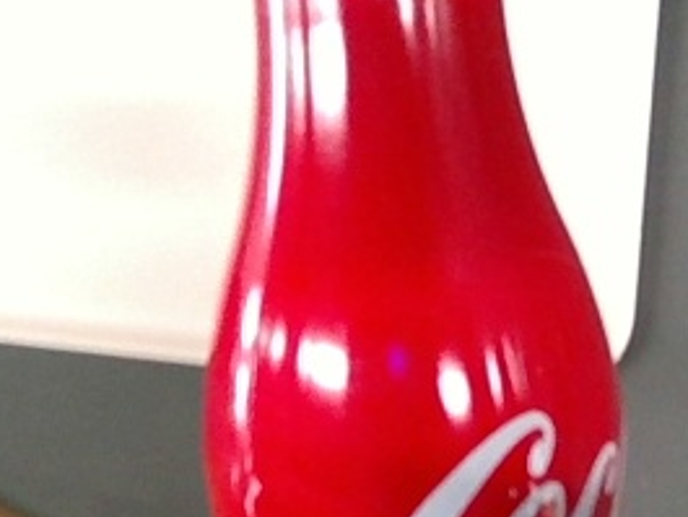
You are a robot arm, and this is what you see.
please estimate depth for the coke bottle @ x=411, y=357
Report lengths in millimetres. 100 millimetres
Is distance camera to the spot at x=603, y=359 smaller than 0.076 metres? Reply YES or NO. NO
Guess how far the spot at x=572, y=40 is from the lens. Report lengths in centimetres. 30.7 centimetres
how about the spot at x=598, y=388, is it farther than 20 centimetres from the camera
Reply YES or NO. NO
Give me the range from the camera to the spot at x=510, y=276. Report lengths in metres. 0.103 metres
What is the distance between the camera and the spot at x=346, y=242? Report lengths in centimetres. 10.2 centimetres
